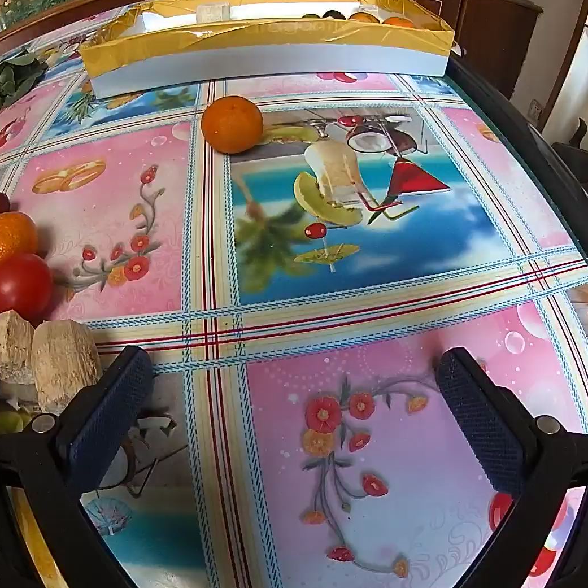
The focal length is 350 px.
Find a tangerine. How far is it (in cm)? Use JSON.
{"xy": [232, 120], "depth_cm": 16.2}
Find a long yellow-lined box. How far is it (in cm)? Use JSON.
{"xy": [153, 46], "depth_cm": 19.5}
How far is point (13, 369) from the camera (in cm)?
9.0
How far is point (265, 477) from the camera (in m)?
0.09
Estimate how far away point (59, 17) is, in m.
0.79
